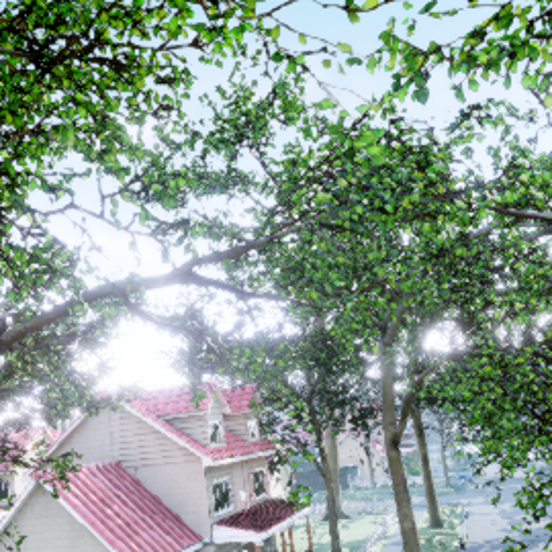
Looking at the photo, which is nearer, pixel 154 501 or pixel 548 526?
pixel 548 526

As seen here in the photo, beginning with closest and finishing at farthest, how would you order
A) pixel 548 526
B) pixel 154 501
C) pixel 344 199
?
pixel 344 199 < pixel 548 526 < pixel 154 501

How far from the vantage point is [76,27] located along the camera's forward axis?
1153 centimetres

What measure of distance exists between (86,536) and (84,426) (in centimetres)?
696

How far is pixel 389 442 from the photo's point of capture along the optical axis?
2923 cm

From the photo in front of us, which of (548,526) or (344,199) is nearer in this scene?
(344,199)

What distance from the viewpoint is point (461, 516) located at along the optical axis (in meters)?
46.9

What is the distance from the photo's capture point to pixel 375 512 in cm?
5105

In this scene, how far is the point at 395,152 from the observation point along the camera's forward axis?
1267 cm

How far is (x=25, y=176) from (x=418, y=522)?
43.2 m

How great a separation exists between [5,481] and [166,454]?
97.6 ft

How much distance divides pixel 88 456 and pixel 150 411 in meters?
3.30

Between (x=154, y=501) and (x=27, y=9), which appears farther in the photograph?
(x=154, y=501)

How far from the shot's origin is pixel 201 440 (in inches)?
1000

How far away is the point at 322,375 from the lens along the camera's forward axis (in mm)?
37501

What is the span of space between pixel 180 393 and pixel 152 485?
395 centimetres

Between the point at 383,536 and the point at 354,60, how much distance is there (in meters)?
37.9

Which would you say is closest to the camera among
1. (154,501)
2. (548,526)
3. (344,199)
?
(344,199)

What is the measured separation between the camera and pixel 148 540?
21119 mm

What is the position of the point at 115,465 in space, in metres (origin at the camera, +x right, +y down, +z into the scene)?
(-6.61, 7.78, 25.31)

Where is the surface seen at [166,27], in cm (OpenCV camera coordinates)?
(-194, -411, 1149)

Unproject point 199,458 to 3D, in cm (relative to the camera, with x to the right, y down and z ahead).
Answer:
(-311, 728, 2478)

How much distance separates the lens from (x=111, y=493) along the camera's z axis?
22.6 meters
